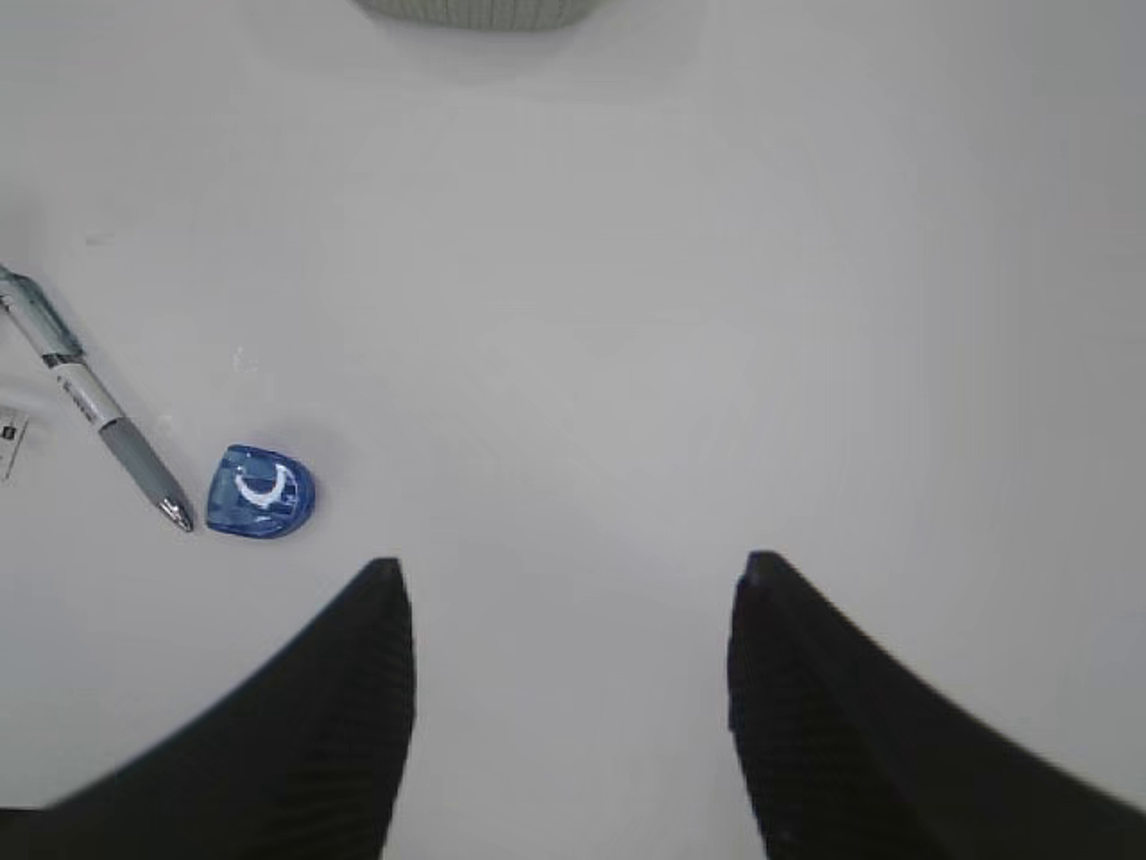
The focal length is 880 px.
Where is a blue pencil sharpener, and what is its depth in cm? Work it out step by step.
Location: (260, 497)
Edges: (212, 484), (314, 505)
Apparent size = √((314 - 212)² + (505 - 484)²) = 104 px
Actual size ≈ 4.1 cm
Distance = focal length · actual size / apparent size = 880 · 4.1 / 104 = 34.7 cm
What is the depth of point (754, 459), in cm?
40.4
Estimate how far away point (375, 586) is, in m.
0.10
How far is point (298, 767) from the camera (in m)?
0.07
